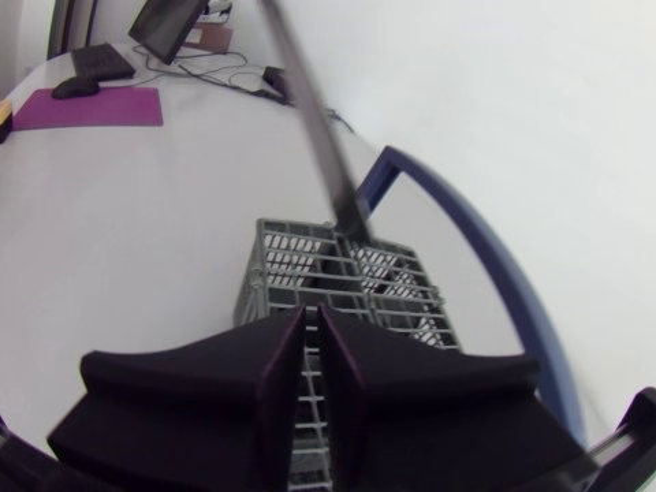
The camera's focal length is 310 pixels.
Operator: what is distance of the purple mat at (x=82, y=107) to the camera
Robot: 450mm
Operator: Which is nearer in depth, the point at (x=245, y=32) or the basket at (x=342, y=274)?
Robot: The basket at (x=342, y=274)
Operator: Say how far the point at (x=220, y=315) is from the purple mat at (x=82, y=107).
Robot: 562mm
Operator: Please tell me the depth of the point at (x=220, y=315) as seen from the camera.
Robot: 291mm
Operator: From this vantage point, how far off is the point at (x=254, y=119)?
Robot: 697mm
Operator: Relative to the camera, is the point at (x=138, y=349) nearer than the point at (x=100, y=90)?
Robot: Yes
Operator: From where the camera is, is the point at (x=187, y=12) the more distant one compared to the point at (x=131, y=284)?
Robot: Yes
